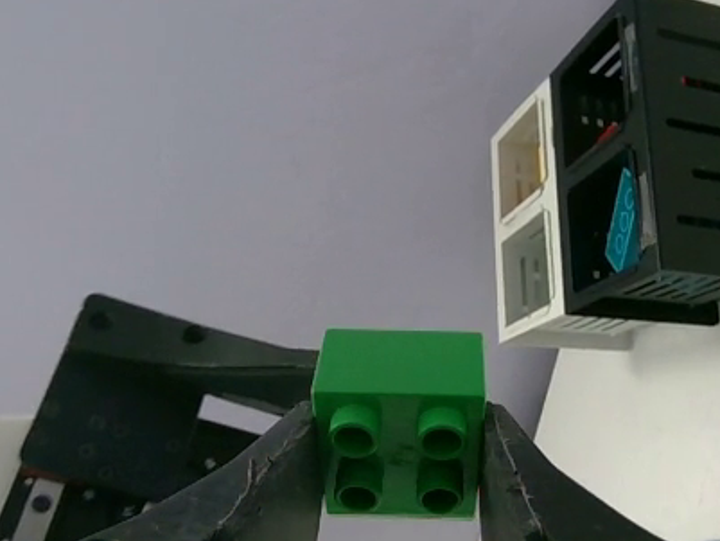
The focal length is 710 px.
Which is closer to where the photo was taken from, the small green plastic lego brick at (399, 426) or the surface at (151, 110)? the small green plastic lego brick at (399, 426)
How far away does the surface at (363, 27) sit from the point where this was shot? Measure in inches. around 25.3 inches
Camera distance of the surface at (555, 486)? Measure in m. around 0.093 metres
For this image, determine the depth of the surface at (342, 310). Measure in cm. around 72.6 centimetres
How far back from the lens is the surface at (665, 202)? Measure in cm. around 39.5 centimetres
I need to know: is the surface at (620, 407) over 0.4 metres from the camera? yes
